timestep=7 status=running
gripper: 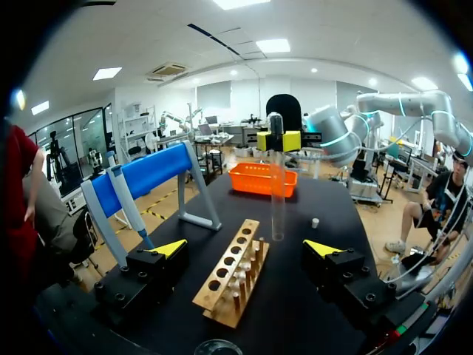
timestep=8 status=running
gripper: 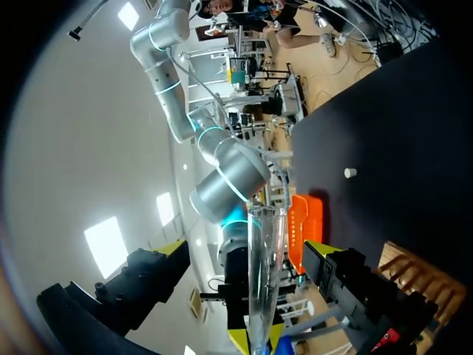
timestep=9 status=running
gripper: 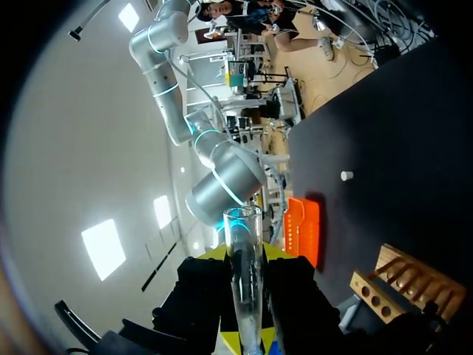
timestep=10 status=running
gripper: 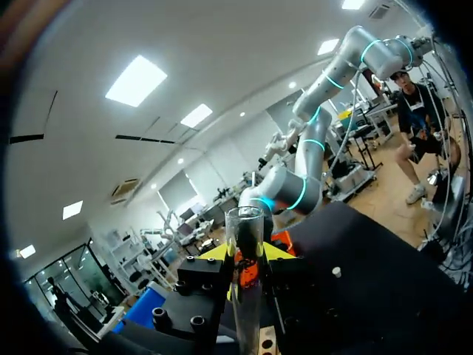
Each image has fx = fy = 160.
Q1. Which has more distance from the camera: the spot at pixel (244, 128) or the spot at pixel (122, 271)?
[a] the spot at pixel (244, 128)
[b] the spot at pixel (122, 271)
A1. [a] the spot at pixel (244, 128)

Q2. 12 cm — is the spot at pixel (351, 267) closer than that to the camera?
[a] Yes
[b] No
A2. [b] No

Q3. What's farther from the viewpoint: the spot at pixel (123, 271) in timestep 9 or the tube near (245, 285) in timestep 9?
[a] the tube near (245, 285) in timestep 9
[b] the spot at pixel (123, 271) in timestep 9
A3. [b] the spot at pixel (123, 271) in timestep 9

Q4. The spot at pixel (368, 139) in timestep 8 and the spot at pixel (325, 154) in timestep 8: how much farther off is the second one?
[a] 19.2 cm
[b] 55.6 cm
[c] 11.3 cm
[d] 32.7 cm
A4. [a] 19.2 cm

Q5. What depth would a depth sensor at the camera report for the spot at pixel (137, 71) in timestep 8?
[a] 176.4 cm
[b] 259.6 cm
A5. [a] 176.4 cm

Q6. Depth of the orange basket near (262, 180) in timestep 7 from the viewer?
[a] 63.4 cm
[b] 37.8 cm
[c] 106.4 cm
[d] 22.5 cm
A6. [a] 63.4 cm

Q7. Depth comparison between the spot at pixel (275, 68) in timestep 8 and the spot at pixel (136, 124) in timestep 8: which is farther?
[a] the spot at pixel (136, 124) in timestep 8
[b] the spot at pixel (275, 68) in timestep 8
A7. [b] the spot at pixel (275, 68) in timestep 8

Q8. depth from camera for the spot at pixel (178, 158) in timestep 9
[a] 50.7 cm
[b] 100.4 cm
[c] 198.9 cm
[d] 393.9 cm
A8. [d] 393.9 cm

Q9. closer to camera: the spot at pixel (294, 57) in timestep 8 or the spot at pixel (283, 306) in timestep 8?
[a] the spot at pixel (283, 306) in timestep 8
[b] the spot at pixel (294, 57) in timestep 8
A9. [b] the spot at pixel (294, 57) in timestep 8

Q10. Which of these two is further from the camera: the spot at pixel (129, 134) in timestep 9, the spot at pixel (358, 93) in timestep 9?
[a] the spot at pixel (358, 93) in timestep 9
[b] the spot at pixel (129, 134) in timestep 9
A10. [b] the spot at pixel (129, 134) in timestep 9

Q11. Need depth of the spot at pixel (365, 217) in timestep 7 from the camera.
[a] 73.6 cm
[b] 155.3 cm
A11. [b] 155.3 cm

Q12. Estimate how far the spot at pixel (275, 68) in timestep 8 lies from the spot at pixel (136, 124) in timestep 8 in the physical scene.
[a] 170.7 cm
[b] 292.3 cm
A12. [b] 292.3 cm

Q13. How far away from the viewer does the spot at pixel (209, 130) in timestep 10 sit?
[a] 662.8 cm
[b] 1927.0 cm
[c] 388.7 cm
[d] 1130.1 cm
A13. [c] 388.7 cm

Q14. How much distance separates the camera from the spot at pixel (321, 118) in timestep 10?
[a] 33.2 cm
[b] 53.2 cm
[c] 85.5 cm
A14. [b] 53.2 cm

